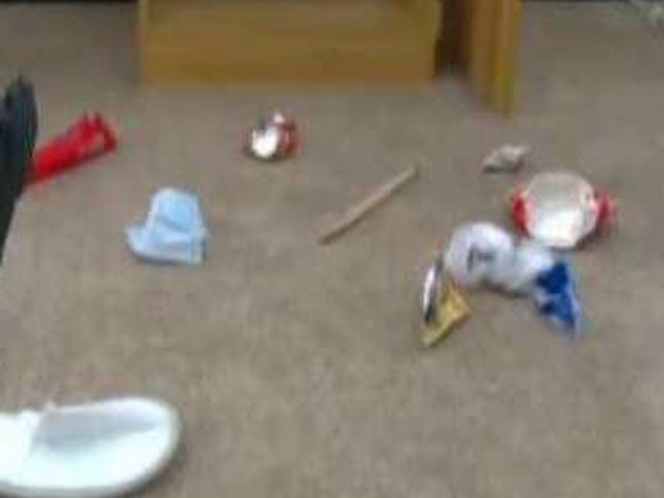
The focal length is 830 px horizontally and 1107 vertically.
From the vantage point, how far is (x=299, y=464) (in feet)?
2.72

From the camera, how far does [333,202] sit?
4.063ft

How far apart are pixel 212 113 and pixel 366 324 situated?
23.22 inches

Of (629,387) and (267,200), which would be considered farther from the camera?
(267,200)

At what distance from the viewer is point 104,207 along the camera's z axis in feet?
3.90

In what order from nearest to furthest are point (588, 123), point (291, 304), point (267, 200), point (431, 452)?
point (431, 452), point (291, 304), point (267, 200), point (588, 123)

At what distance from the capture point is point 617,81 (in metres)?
1.69

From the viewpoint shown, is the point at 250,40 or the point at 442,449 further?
the point at 250,40

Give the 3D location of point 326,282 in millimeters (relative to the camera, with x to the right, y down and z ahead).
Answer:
(-8, 29, 1072)

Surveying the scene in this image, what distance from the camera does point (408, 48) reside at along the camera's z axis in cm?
161.6

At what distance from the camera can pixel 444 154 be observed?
1381 mm

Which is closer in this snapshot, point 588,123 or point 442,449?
point 442,449

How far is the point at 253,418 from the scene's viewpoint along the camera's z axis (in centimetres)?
87.5

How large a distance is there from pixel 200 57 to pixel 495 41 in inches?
22.25

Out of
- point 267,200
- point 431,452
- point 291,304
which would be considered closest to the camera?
point 431,452

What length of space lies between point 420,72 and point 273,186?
19.54 inches

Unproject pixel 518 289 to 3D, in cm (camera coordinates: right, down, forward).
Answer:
(23.7, 3.5, 106.0)

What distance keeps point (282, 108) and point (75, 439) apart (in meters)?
0.79

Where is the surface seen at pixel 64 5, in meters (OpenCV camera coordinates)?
(-0.643, -0.437, 1.888)

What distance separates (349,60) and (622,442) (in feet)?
2.91

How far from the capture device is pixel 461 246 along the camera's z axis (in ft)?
3.48

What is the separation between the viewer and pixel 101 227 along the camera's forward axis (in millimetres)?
1146

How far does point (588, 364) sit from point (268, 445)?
1.269 ft
